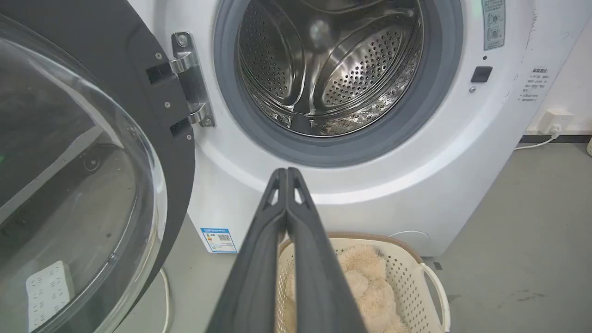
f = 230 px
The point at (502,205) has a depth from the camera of 28 inches.
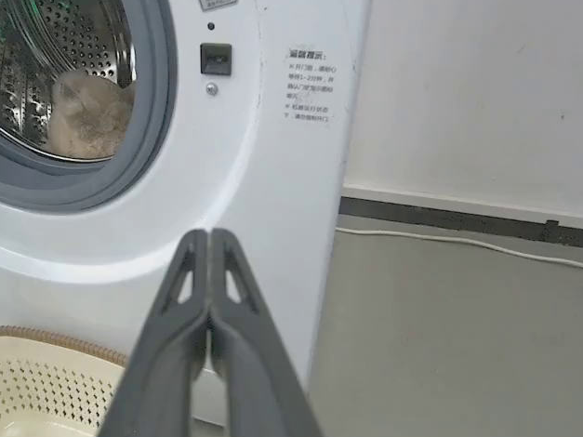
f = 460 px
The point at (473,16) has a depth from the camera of 30 inches.
